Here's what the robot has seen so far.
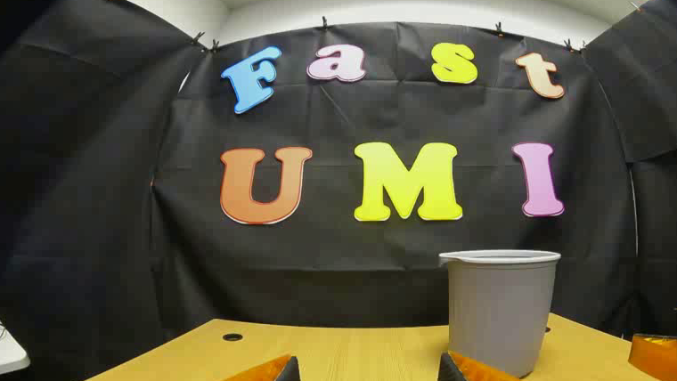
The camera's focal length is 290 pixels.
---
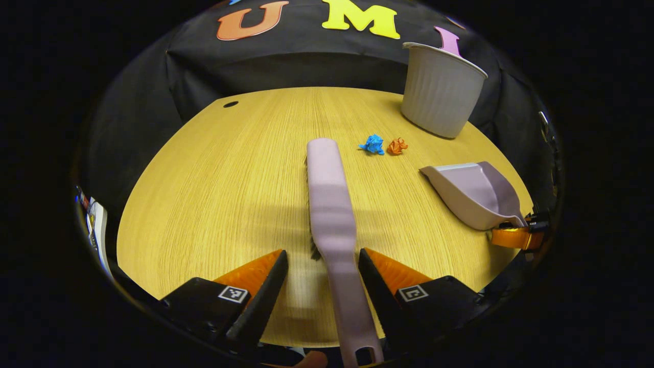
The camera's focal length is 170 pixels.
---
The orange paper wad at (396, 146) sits 22.8 centimetres from the camera.
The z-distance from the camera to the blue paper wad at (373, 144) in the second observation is 21.9 centimetres.
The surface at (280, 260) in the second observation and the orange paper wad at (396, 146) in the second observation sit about 23.0 centimetres from each other.
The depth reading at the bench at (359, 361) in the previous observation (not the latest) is 43.2 centimetres.
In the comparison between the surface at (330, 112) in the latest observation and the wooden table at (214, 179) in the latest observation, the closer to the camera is the wooden table at (214, 179) in the latest observation.
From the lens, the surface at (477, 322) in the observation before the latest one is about 34.2 centimetres away.
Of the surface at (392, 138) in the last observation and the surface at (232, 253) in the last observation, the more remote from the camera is the surface at (392, 138) in the last observation.
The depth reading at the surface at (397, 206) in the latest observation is 17.7 centimetres.
